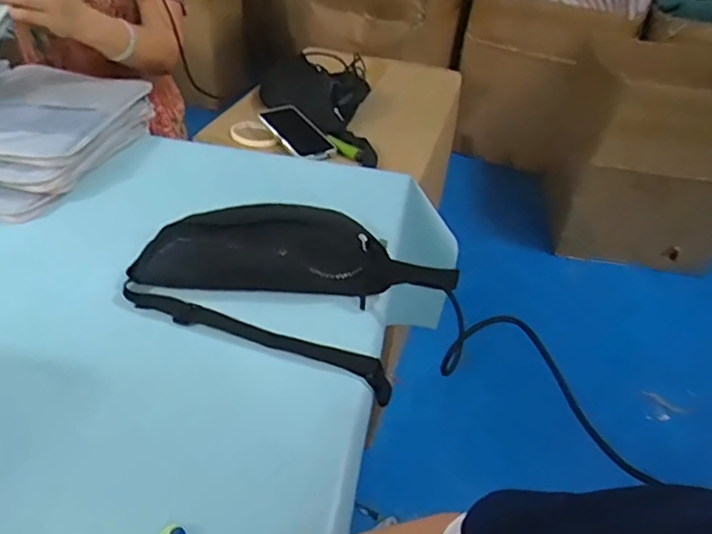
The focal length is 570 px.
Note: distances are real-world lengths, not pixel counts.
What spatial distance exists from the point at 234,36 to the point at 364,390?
6.932 ft

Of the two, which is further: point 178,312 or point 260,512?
point 178,312

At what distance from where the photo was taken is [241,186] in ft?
2.69

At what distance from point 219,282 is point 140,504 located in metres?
0.24

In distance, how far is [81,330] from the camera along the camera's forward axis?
1.855 feet

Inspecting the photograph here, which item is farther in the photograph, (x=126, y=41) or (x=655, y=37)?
(x=655, y=37)

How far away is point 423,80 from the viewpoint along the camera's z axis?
3.653ft

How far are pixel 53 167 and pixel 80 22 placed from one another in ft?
0.81

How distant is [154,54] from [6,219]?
0.49 m

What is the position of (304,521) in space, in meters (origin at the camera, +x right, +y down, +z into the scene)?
(-0.041, 0.201, 0.452)

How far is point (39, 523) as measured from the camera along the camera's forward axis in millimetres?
439

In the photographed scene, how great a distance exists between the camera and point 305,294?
2.061 ft

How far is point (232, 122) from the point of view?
1069mm

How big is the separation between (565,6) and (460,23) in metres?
0.40

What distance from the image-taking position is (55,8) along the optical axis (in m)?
0.78

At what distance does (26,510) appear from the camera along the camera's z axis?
17.50 inches

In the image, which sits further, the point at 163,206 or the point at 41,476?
the point at 163,206

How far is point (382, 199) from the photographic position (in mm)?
791

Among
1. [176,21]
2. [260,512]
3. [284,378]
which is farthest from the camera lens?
[176,21]

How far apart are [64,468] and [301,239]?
30.5 cm

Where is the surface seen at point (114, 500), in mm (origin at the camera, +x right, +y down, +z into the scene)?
(-193, 187, 456)

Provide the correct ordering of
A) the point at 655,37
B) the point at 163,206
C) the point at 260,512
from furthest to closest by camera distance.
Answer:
the point at 655,37
the point at 163,206
the point at 260,512

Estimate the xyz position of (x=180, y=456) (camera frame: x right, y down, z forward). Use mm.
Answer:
(-147, 159, 479)
